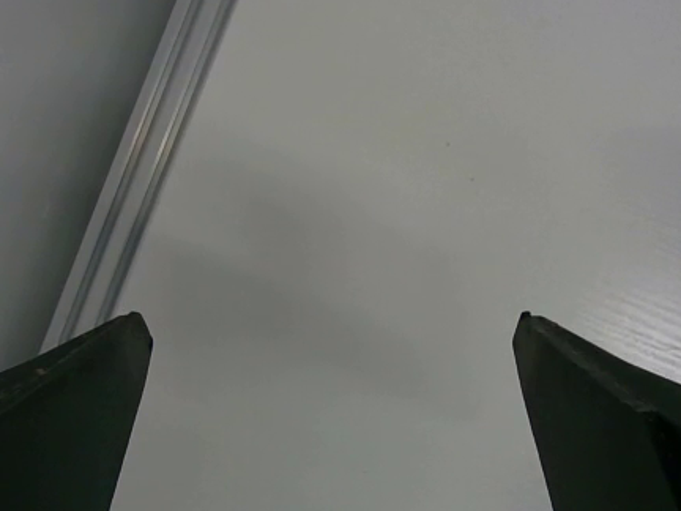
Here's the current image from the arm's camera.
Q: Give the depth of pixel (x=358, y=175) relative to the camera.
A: 328 millimeters
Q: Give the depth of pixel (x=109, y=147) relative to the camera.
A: 456 millimeters
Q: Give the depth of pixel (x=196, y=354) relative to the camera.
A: 344 millimeters
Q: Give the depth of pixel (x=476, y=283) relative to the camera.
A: 310 millimeters
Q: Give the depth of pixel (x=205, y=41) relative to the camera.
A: 364 millimeters
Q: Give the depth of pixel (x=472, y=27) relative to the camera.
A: 318 millimeters
